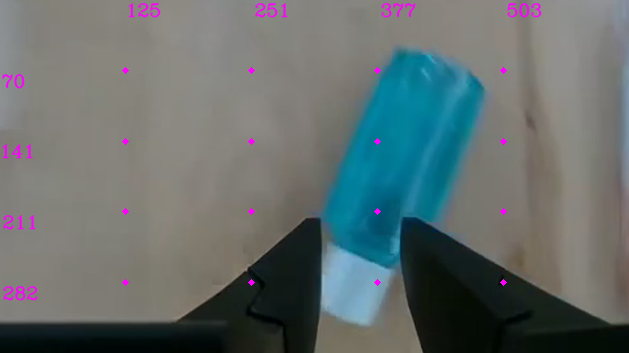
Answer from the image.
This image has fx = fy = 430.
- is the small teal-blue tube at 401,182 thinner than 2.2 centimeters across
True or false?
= False
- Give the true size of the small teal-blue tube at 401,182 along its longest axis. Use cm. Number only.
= 9.3
